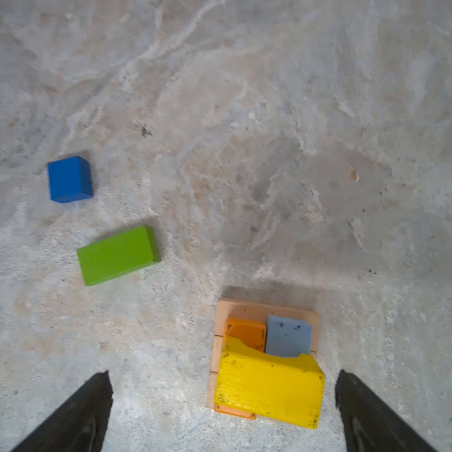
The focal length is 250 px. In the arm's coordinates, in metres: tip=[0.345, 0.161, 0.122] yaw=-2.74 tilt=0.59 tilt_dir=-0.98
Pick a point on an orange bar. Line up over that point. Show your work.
Orange bar: pixel (247, 332)
Going straight down, the gripper lands at: (232, 343)
Offset right in the picture ~ 0.009 m
Offset up in the picture ~ 0.001 m
Picture right, in the arm's axes = (cos(yaw), sin(yaw)) = (cos(-2.74), sin(-2.74)) = (-0.920, -0.391)
Picture up, in the arm's axes = (-sin(yaw), cos(yaw)) = (0.391, -0.920)
Move = offset right * picture right + offset up * picture up = 0.009 * (-0.920, -0.391) + 0.001 * (0.391, -0.920) = (-0.008, -0.004) m
Goal = tip + move = (0.345, 0.161) + (-0.008, -0.004) = (0.337, 0.157) m
Length of the move = sqrt((-0.008)**2 + (-0.004)**2) = 0.009 m
Lined up before moving (within 0.02 m)? 0.009 < 0.02, so yes
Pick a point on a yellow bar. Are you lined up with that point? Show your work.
Yellow bar: pixel (267, 387)
Going straight down, the gripper lands at: (232, 343)
Offset right in the picture ~ 0.021 m
Offset up in the picture ~ -0.021 m
Picture right, in the arm's axes = (cos(yaw), sin(yaw)) = (cos(-2.74), sin(-2.74)) = (-0.920, -0.391)
Picture up, in the arm's axes = (-sin(yaw), cos(yaw)) = (0.391, -0.920)
Move = offset right * picture right + offset up * picture up = 0.021 * (-0.920, -0.391) + (-0.021) * (0.391, -0.920) = (-0.028, 0.011) m
Goal = tip + move = (0.345, 0.161) + (-0.028, 0.011) = (0.317, 0.172) m
Length of the move = sqrt((-0.028)**2 + 0.011**2) = 0.030 m
Lined up (within 0.02 m)? 0.030 >= 0.02, so no
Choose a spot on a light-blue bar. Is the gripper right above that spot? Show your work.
Light-blue bar: pixel (289, 336)
Going straight down, the gripper lands at: (232, 343)
Offset right in the picture ~ 0.037 m
Offset up in the picture ~ 0.000 m
Picture right, in the arm's axes = (cos(yaw), sin(yaw)) = (cos(-2.74), sin(-2.74)) = (-0.920, -0.391)
Picture up, in the arm's axes = (-sin(yaw), cos(yaw)) = (0.391, -0.920)
Move = offset right * picture right + offset up * picture up = 0.037 * (-0.920, -0.391) + 0.000 * (0.391, -0.920) = (-0.034, -0.014) m
Goal = tip + move = (0.345, 0.161) + (-0.034, -0.014) = (0.311, 0.147) m
Length of the move = sqrt((-0.034)**2 + (-0.014)**2) = 0.037 m
Lined up (within 0.02 m)? 0.037 >= 0.02, so no
